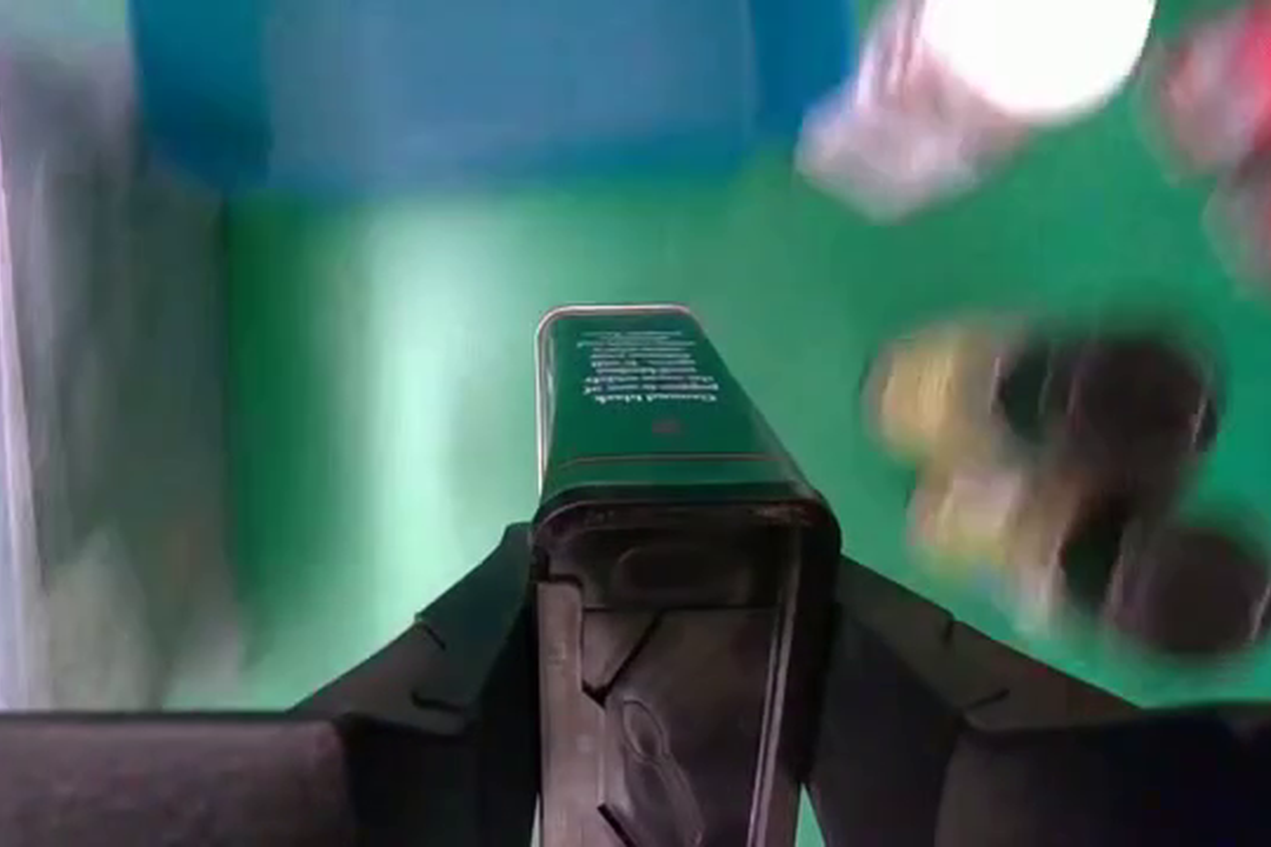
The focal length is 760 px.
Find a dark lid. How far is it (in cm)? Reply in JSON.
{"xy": [1196, 591], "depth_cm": 17.6}
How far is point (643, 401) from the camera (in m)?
0.097
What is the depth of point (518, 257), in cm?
26.6
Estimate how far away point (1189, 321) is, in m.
0.281
